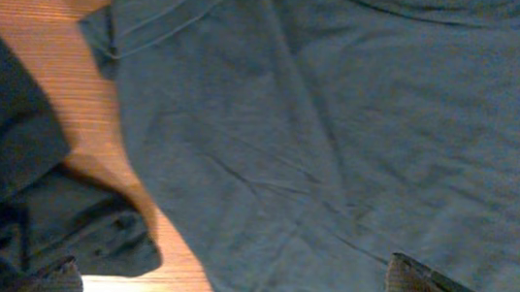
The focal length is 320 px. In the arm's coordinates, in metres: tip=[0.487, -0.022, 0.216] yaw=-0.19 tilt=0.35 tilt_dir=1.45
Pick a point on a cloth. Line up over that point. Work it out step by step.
Cloth: at (16, 211)
Spot straight below the gripper: (240, 170)
Offset right in the picture ≈ -0.213 m
Offset up in the picture ≈ -0.039 m
Picture right, in the arm's axes = (cos(yaw), sin(yaw)) = (cos(-0.19), sin(-0.19)) = (0.982, -0.189)
Picture up, in the arm's axes = (-sin(yaw), cos(yaw)) = (0.189, 0.982)
Move = offset right × picture right + offset up × picture up = -0.213 × (0.982, -0.189) + (-0.039) × (0.189, 0.982) = (-0.217, 0.002) m
New position = tip + move = (0.487, -0.022) + (-0.217, 0.002) = (0.270, -0.020) m
Length of the move = √((-0.217)² + 0.002²) = 0.217 m
Lined up already (within 0.02 m)? 0.217 ≥ 0.02, so no
